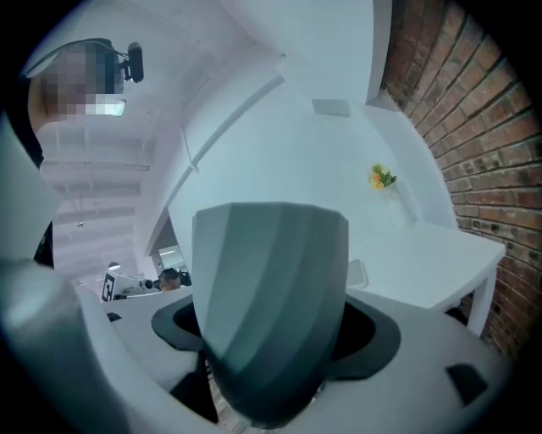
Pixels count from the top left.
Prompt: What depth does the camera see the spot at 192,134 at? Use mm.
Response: 1208 mm.

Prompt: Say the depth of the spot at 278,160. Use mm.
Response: 852 mm.

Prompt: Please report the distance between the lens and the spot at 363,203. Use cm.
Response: 64.3 cm.

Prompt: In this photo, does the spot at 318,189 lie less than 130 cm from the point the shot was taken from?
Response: Yep.

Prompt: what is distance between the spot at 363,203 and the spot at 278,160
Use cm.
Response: 61.9 cm.

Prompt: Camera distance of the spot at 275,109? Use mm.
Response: 812 mm.

